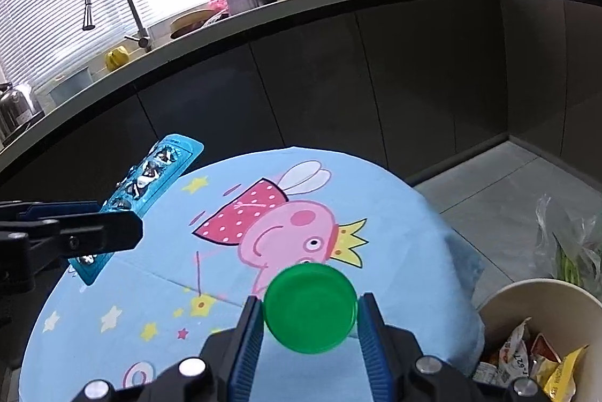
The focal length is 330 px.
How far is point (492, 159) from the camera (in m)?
1.291
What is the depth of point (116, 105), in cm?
75.9
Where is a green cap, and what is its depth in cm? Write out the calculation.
Location: (309, 303)
Edges: (310, 262), (310, 353)
Apparent size = 353 - 262 = 91 px
Real size ≈ 3.7 cm
Distance = focal length * real size / apparent size = 330 * 3.7 / 91 = 13.4 cm
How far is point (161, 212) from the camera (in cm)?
48.5
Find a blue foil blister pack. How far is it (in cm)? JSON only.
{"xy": [169, 158], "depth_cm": 16.6}
